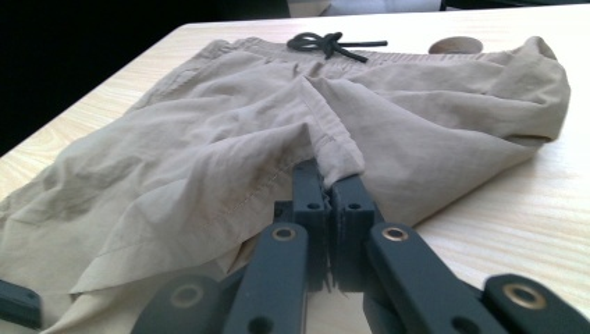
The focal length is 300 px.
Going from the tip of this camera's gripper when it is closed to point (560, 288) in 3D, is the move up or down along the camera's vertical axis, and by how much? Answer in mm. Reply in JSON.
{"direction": "down", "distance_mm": 56}

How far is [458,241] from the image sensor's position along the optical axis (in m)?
0.183

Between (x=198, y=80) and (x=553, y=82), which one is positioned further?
(x=198, y=80)

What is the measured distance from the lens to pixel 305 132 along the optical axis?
12.7 cm

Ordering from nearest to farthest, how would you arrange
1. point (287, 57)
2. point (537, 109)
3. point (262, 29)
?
point (537, 109) < point (287, 57) < point (262, 29)

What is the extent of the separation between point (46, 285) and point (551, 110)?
15.56 inches

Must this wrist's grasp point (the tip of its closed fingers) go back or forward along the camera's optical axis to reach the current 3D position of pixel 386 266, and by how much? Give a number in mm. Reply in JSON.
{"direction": "back", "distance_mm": 50}

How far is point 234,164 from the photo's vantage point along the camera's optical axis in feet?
0.460

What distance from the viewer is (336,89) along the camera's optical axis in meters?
0.229

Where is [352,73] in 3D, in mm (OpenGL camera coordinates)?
(58, 93, -301)

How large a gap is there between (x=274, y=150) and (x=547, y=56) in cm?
21.2

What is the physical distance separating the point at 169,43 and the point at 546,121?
599mm

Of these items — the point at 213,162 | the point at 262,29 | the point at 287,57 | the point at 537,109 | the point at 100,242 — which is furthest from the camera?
the point at 262,29

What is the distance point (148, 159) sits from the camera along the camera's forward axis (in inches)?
12.11

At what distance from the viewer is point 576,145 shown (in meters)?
0.203

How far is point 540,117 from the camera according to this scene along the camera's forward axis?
18.8 centimetres

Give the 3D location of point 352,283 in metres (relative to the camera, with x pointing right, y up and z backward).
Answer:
(0.016, -0.032, -0.082)

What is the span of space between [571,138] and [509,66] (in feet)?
0.211

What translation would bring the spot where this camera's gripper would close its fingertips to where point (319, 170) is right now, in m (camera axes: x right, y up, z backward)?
(0.000, 0.005, 0.000)

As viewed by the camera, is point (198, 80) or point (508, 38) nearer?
point (508, 38)

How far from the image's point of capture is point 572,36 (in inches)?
10.74

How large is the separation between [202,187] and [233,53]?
0.291 metres

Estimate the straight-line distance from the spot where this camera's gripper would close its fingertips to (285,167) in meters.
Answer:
0.028

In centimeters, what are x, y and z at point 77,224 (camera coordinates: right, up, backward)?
(-21.1, -5.7, -29.2)

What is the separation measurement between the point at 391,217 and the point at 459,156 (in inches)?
2.16

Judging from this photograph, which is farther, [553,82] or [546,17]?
[546,17]

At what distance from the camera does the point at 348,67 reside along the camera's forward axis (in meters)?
0.316
